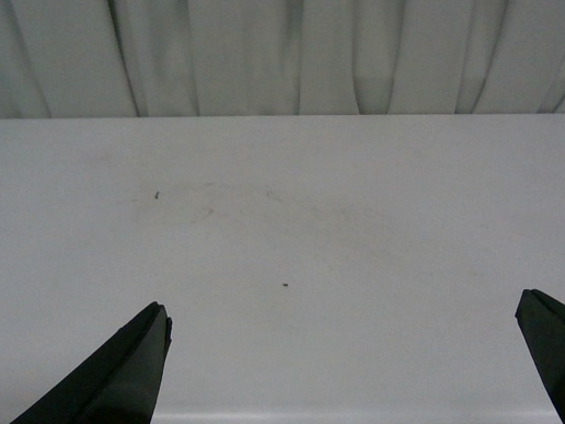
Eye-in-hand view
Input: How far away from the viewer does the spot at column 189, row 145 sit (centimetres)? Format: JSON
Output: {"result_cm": 61.9}
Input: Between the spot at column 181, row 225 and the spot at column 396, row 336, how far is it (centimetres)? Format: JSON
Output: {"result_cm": 24.9}
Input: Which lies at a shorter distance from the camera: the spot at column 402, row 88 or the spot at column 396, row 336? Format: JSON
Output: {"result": "spot at column 396, row 336"}
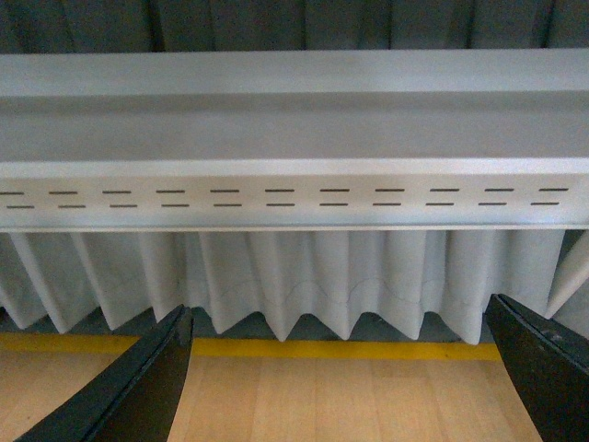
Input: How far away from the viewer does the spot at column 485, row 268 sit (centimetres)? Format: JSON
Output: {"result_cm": 70.9}
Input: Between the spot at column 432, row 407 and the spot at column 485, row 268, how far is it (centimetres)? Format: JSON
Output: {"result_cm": 28.5}
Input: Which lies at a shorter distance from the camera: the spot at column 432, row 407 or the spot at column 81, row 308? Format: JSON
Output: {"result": "spot at column 432, row 407"}
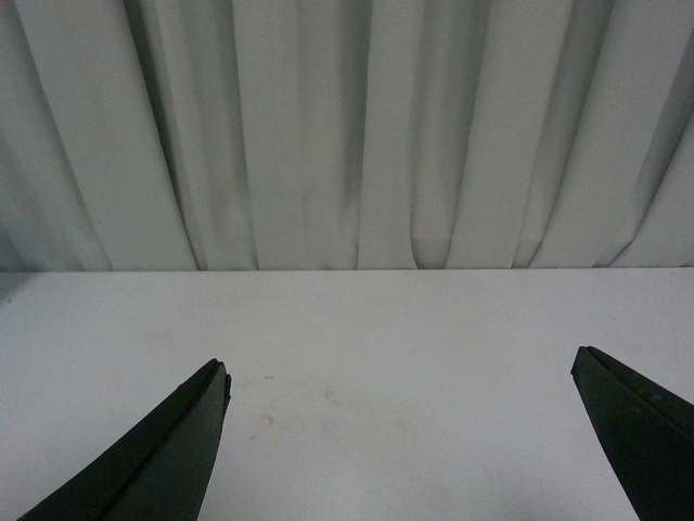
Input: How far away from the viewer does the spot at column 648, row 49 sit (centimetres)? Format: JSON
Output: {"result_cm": 40.0}
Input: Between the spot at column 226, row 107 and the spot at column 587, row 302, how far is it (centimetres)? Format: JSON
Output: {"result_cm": 50.1}
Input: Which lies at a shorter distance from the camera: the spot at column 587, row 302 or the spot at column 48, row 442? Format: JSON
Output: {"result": "spot at column 48, row 442"}
